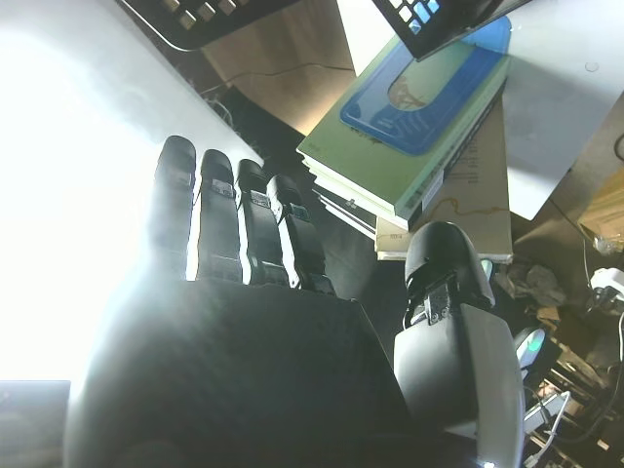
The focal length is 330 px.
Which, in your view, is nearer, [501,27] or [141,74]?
[501,27]

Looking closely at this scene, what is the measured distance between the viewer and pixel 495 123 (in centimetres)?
47.9

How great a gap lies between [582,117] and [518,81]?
0.105m

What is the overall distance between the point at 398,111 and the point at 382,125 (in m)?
0.031

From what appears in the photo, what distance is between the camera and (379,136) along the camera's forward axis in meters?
0.447

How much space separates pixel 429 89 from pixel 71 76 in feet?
2.047

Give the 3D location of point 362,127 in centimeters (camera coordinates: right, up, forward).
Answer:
(5.7, 18.4, 45.6)

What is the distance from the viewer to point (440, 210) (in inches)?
17.90

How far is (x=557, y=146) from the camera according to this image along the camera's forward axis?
530 millimetres

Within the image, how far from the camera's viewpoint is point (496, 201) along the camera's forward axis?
0.441m

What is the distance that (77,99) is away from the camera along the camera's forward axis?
0.598m

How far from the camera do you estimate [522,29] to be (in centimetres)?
39.8

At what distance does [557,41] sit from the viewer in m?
0.382

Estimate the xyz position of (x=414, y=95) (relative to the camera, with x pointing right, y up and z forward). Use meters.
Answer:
(0.132, 0.231, 0.457)

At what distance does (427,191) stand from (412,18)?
20.7cm

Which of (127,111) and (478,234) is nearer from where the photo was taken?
(478,234)

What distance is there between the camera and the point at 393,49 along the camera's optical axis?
485 mm

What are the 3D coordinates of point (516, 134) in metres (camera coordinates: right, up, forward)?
(0.350, 0.222, 0.573)

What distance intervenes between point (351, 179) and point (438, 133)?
135mm

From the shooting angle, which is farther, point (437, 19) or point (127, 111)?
point (127, 111)

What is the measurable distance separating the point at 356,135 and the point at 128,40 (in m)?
0.490
